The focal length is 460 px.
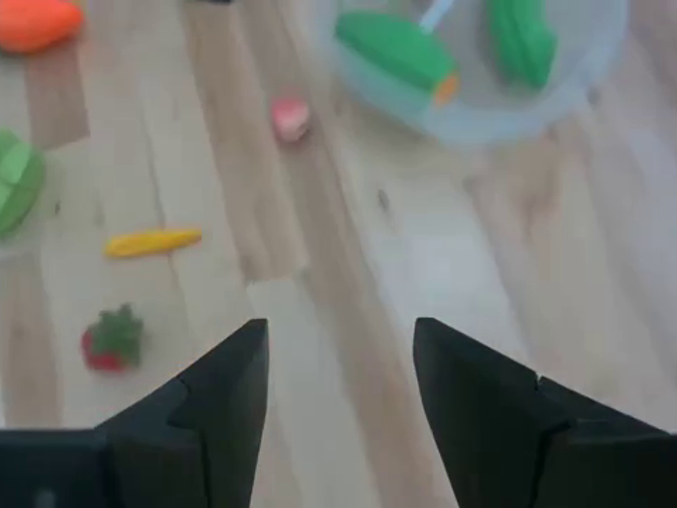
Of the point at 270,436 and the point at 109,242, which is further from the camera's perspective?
the point at 109,242

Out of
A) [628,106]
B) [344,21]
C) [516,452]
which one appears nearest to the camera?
[516,452]

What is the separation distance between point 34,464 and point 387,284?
267mm

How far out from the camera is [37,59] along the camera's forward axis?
348 mm

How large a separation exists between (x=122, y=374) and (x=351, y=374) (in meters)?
0.149

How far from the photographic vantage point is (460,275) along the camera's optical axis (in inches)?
11.61

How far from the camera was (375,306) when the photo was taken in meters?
0.292

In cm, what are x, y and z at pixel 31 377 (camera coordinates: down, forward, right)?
(8.3, 28.8, -20.5)

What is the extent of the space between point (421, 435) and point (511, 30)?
257 mm

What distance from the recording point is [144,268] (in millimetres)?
303

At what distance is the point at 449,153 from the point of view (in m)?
0.315

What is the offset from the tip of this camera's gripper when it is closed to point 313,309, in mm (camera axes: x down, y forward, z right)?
(16, 183, -17)

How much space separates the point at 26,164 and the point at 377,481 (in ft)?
1.011

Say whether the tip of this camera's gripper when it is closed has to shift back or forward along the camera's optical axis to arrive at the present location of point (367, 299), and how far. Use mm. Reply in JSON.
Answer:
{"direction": "forward", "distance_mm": 183}

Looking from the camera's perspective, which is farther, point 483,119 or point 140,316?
point 140,316

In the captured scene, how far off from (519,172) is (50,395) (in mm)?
341

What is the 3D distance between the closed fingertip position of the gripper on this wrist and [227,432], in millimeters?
46

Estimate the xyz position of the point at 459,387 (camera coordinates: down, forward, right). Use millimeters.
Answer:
(24, 84, 21)

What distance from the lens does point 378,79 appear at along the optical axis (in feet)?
0.919

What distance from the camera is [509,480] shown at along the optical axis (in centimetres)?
6.9

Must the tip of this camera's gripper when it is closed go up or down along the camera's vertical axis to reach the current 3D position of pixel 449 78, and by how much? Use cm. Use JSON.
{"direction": "up", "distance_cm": 12.3}

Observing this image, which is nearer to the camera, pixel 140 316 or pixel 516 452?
pixel 516 452

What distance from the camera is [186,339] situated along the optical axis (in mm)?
291

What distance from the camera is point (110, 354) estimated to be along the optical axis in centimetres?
26.3

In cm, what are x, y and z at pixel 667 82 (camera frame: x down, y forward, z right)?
(-11.3, 32.0, 21.6)

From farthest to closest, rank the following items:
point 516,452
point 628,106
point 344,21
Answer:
1. point 628,106
2. point 344,21
3. point 516,452

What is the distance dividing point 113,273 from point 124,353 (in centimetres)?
6.3
